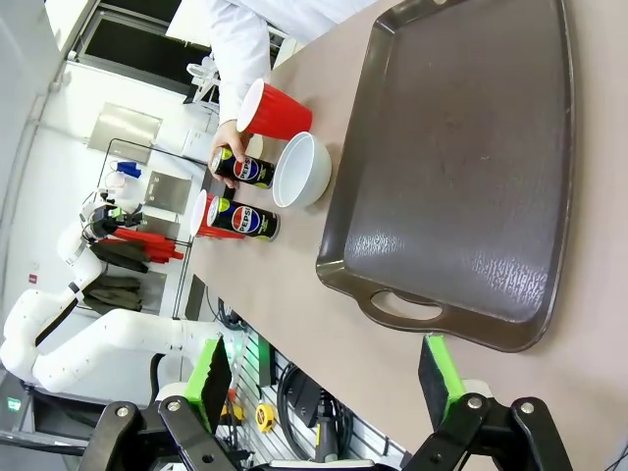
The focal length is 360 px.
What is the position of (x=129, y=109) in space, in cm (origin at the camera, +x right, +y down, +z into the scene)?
(-236.1, -169.7, 388.2)

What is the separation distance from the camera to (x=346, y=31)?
55.5cm

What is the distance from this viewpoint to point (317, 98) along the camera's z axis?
0.596 m

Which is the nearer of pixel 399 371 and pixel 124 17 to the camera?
pixel 399 371

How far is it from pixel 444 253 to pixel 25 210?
478.1cm

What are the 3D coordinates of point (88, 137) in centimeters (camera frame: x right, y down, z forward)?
(-280.6, -130.5, 366.7)

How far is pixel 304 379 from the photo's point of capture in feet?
2.207

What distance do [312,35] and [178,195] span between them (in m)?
4.123

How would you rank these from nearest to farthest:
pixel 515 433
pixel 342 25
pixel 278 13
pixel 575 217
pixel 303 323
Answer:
pixel 515 433, pixel 575 217, pixel 303 323, pixel 342 25, pixel 278 13

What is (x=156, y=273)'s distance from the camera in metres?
4.278

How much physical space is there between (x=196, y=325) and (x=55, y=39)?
13.618ft

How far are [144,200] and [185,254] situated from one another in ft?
2.933

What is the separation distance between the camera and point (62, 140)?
11.472 ft

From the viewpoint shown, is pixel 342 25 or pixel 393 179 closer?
pixel 393 179

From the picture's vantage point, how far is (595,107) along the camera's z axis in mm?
199

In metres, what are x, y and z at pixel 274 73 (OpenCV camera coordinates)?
(-0.104, -0.435, 0.839)

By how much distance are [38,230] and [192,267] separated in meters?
3.868

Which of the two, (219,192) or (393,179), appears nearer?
(393,179)

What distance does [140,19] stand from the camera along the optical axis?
381.9 centimetres

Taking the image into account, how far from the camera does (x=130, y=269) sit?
4060 mm

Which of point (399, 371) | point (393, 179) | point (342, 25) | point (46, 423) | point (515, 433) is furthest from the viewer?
point (46, 423)

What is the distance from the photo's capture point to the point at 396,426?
0.303 meters

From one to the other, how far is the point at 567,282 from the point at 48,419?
6001mm
